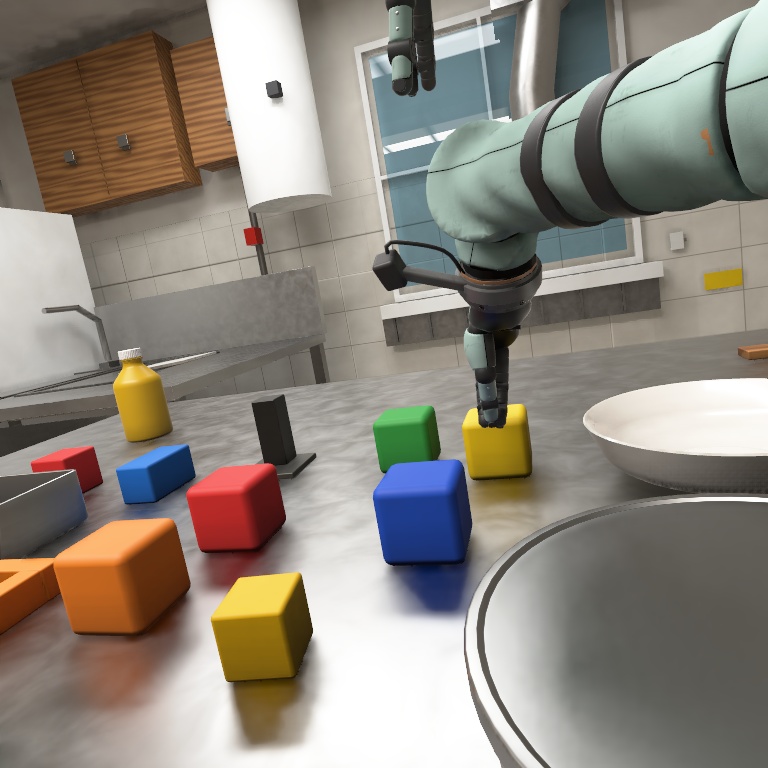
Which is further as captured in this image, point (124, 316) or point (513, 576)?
point (124, 316)

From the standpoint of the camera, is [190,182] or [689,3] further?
[190,182]

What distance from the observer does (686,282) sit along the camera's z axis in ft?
10.914

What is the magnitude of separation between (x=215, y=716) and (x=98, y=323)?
3839mm

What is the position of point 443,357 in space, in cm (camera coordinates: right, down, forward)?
(41.5, -18.5, 380.3)

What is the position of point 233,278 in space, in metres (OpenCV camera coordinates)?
(-1.125, -0.789, 4.080)

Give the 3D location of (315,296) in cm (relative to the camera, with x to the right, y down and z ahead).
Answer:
(-42.3, -54.0, 336.6)

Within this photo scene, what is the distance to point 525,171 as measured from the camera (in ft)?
0.951

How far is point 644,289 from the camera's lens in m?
3.284

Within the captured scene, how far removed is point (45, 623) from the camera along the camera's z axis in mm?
434

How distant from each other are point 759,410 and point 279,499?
49.5 centimetres

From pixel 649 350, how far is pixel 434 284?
0.875 metres

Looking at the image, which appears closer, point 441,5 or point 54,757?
point 54,757

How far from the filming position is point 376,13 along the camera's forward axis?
11.319 ft

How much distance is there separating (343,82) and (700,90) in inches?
153.30

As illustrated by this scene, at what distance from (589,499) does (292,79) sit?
3256 millimetres

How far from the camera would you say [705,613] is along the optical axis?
18.7cm

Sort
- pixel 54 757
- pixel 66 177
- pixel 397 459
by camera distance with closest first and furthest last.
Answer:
1. pixel 54 757
2. pixel 397 459
3. pixel 66 177

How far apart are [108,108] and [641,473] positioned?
4.374 metres

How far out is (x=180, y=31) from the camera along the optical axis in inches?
149.23

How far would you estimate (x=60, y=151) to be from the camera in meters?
3.908

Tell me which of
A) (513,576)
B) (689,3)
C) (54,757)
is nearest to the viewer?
(513,576)

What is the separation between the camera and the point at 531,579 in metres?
0.224
